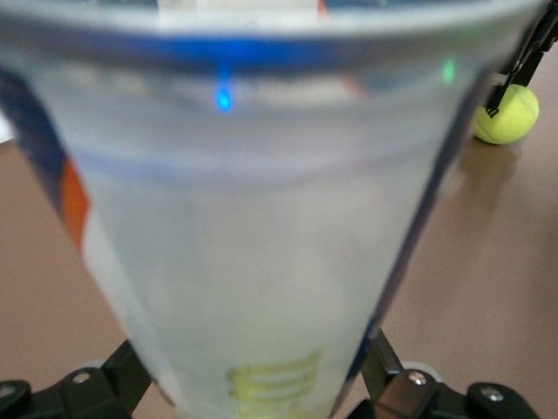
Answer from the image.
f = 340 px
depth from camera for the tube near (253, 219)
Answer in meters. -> Maybe 0.212 meters.
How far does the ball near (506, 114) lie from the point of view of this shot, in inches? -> It's roughly 14.6 inches from the lens.
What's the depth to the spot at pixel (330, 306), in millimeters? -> That's 203 millimeters.
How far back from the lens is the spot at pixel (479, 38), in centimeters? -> That's 35.1 centimeters.
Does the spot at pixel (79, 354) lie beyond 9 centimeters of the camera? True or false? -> true
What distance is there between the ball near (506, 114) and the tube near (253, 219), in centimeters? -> Looks like 33.0 centimeters.
